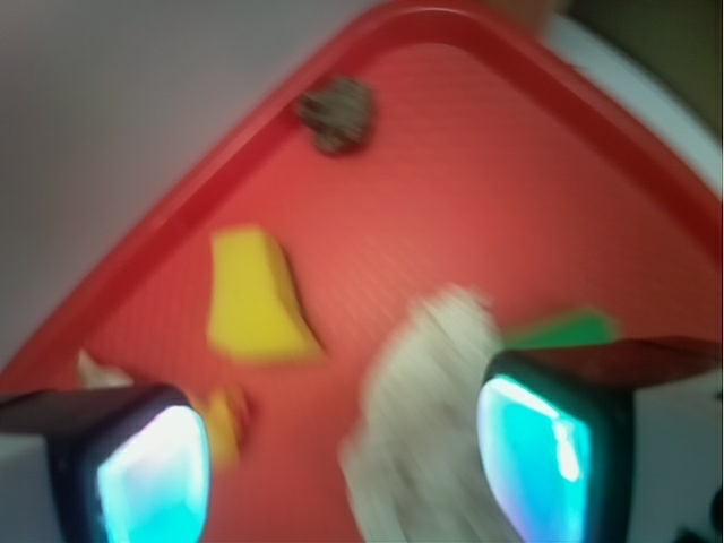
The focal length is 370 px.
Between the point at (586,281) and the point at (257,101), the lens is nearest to the point at (586,281).
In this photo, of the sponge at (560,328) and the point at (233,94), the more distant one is the point at (233,94).
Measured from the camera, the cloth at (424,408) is 14.0 centimeters away.
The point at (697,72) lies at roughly 14.4 centimeters from the camera.
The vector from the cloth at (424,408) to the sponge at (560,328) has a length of 5.9 centimeters.
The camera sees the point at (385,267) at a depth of 16.2 centimeters.
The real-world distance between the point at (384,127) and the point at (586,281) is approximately 11.0 centimeters.
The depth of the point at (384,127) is 17.2 centimeters.
